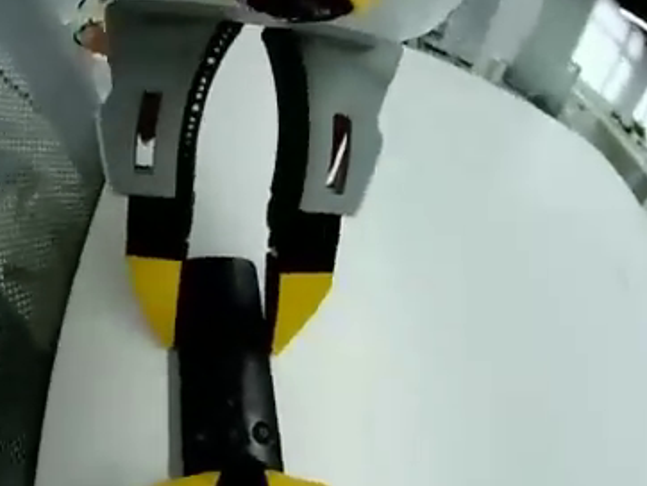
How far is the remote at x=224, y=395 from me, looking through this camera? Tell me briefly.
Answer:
Roughly 136 mm from the viewpoint.
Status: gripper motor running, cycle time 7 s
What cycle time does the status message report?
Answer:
7 s
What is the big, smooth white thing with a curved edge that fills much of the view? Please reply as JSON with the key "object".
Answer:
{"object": "table"}
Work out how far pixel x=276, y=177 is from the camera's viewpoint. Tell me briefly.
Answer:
Maybe 144 mm.
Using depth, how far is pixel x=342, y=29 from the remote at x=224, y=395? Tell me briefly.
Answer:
Just about 138 mm.
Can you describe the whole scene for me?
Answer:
A gripper with grey, black and yellow fingers is reaching over a white table with a curved edge, with a slim black object between its fingertips. Grey mesh material is visible on the left, and a bright window shows in the upper right background.
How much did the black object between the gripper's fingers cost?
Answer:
I can't tell its price from the photo.
